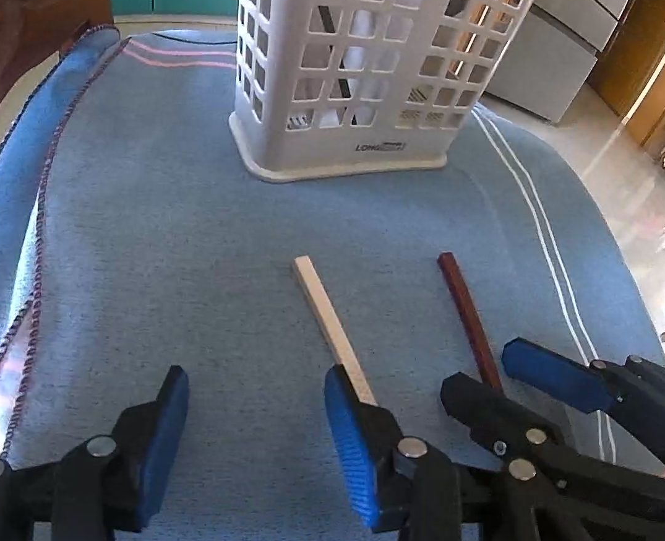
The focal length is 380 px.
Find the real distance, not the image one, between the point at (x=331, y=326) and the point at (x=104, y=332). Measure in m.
0.087m or so.
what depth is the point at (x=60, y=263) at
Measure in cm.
Approximately 12.2cm.
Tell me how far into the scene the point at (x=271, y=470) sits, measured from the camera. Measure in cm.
11.4cm.
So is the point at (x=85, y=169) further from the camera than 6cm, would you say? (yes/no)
yes
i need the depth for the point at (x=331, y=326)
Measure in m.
It's roughly 0.149m from the lens.
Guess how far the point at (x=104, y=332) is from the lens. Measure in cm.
It's 11.8cm away.
